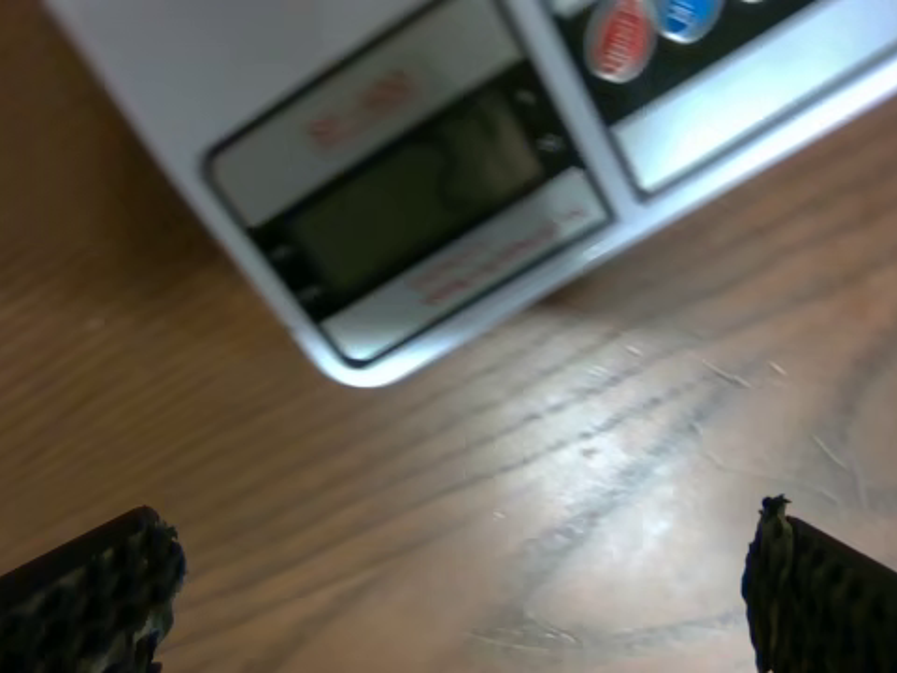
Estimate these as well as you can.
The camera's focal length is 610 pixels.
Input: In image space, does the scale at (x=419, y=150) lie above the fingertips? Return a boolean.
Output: True.
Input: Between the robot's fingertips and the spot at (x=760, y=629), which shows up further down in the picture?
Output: In the picture, the spot at (x=760, y=629) appears further down.
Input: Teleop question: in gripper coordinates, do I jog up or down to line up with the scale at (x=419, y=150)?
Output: It's up.
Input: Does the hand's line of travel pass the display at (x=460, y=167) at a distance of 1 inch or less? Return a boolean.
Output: False
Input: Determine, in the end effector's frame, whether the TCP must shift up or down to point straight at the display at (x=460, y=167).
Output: Move the gripper up.
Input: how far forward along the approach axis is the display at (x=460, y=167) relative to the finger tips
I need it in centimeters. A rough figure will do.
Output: 5 centimeters along the approach axis.
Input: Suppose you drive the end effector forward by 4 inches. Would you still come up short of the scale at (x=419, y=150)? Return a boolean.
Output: False
